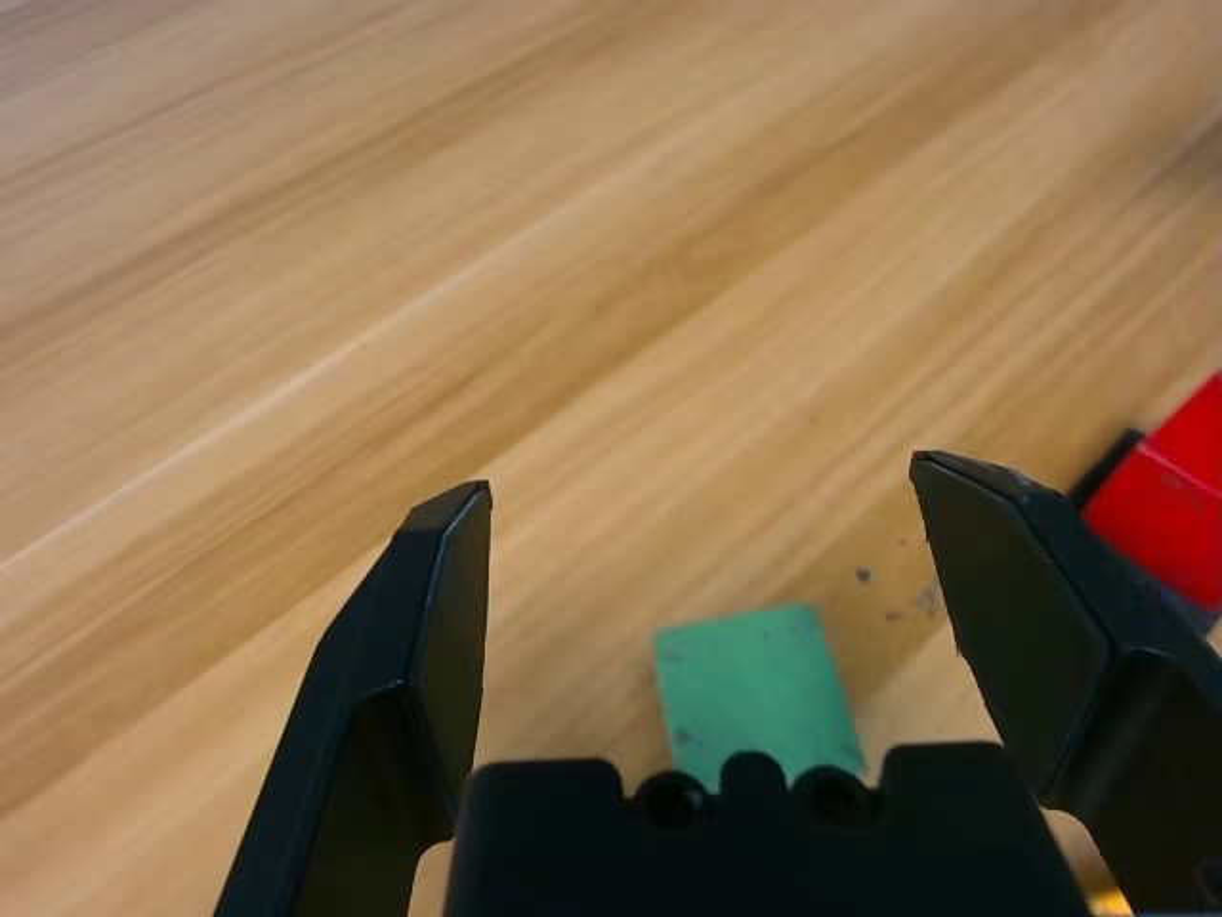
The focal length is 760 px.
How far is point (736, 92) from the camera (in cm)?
37.8
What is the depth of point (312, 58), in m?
0.434
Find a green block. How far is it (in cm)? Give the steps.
Location: (747, 692)
Edges: (665, 720), (843, 686)
Size in pixels = √((843 − 665)² + (720 − 686)²) = 181 px
Physical size ≈ 4.0 cm
Depth = focal length × physical size ÷ size in pixels = 760 × 4.0 ÷ 181 = 16.8 cm
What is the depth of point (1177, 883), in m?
0.069
